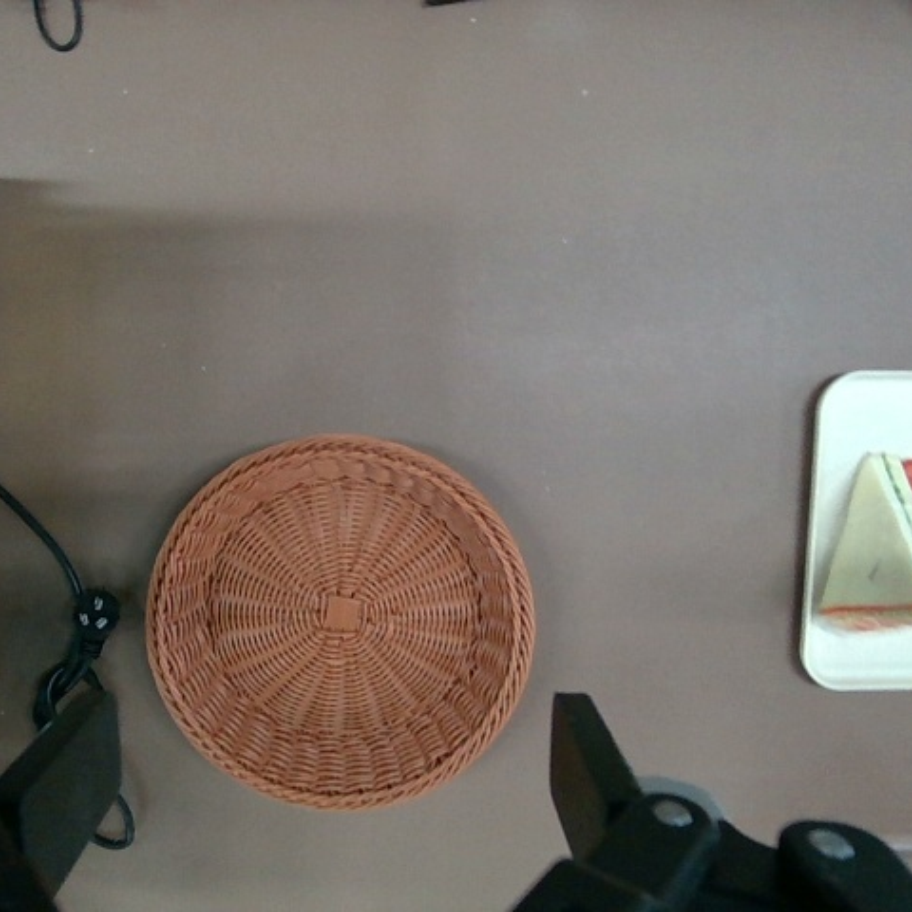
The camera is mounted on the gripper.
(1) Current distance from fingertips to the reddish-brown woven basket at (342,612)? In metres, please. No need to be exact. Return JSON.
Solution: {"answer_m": 0.44}
